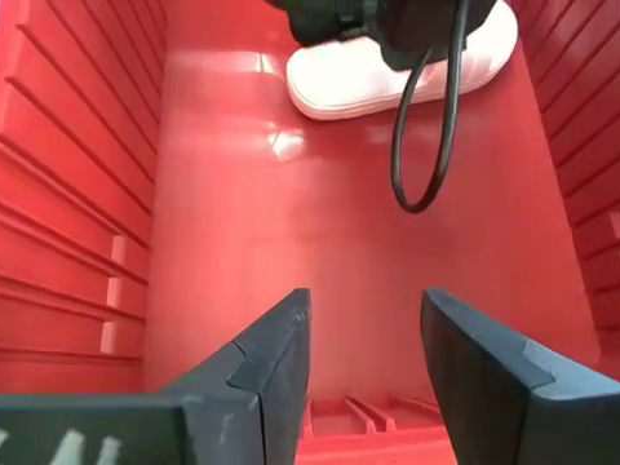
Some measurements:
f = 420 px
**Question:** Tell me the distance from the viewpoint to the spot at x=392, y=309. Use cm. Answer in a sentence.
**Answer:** The spot at x=392, y=309 sits 35.1 cm from the camera.

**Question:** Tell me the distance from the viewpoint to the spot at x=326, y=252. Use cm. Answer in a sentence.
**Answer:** The spot at x=326, y=252 sits 36.9 cm from the camera.

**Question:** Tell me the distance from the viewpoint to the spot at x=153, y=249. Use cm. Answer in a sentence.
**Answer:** The spot at x=153, y=249 sits 36.7 cm from the camera.

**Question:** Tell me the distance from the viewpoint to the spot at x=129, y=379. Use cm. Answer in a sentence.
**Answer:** The spot at x=129, y=379 sits 31.6 cm from the camera.

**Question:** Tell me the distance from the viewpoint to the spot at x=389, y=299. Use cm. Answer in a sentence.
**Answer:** The spot at x=389, y=299 sits 35.4 cm from the camera.

